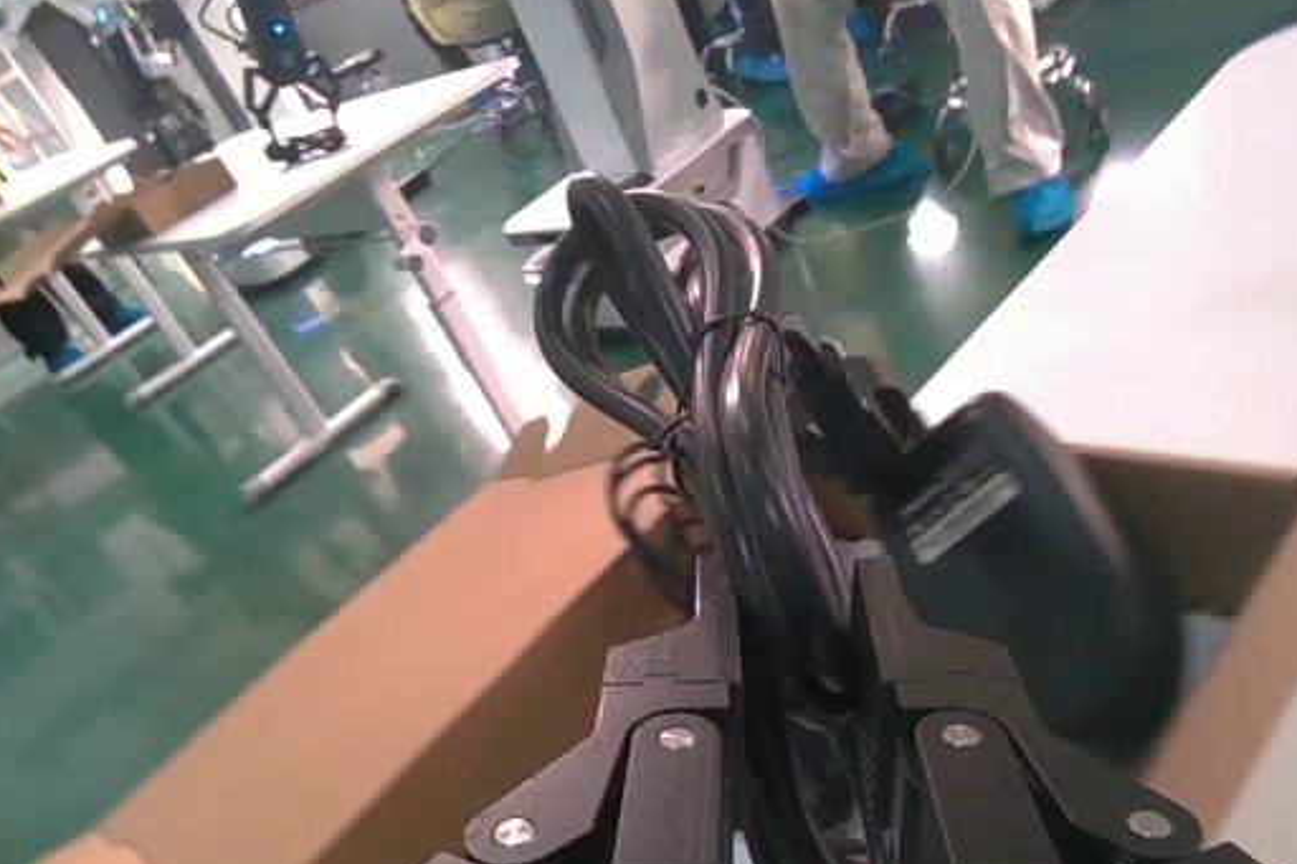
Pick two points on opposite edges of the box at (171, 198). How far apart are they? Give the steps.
Real size: about 23.2 cm
Edge pixels: (98, 235), (227, 170)
Apparent size = sqrt((227 - 98)^2 + (235 - 170)^2) = 144 px
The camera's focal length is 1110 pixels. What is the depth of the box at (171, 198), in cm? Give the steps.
Depth = focal length * real size / apparent size = 1110 * 23.2 / 144 = 178.8 cm
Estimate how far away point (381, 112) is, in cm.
185.1
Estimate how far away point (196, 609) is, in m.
2.328
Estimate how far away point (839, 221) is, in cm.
261.8
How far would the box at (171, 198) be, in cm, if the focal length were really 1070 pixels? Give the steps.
Depth = focal length * real size / apparent size = 1070 * 23.2 / 144 = 172.4 cm
